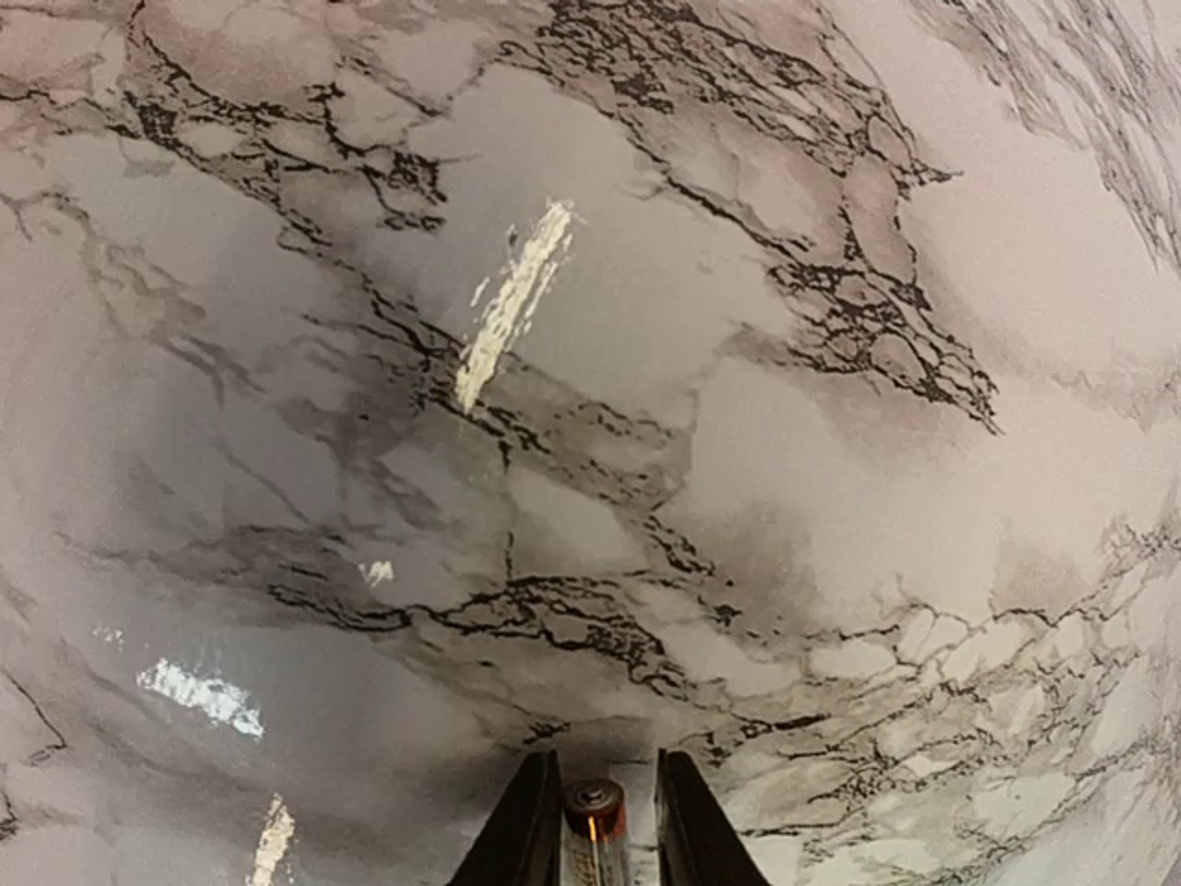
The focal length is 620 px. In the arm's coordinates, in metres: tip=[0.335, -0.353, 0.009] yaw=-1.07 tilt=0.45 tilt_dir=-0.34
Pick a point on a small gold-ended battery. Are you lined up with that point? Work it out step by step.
Small gold-ended battery: pixel (596, 811)
Going straight down, the gripper lands at: (603, 771)
Offset right in the image: about -0.003 m
Offset up in the image: about -0.005 m
Image right, in the arm's axes = (cos(yaw), sin(yaw)) = (cos(-1.07), sin(-1.07)) = (0.480, -0.877)
Image up, in the arm's axes = (-sin(yaw), cos(yaw)) = (0.877, 0.480)
Move = offset right * image right + offset up * image up = -0.003 * (0.480, -0.877) + (-0.005) * (0.877, 0.480) = (-0.006, 0.000) m
Goal = tip + move = (0.335, -0.353) + (-0.006, 0.000) = (0.329, -0.353) m
Length of the move = sqrt((-0.006)^2 + 0.000^2) = 0.006 m
Lined up (within 0.02 m)? 0.006 < 0.02, so yes
